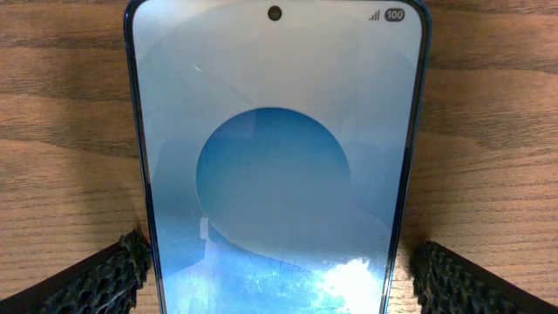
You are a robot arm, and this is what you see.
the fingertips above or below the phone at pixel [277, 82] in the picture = Below.
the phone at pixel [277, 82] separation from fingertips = 6 centimeters.
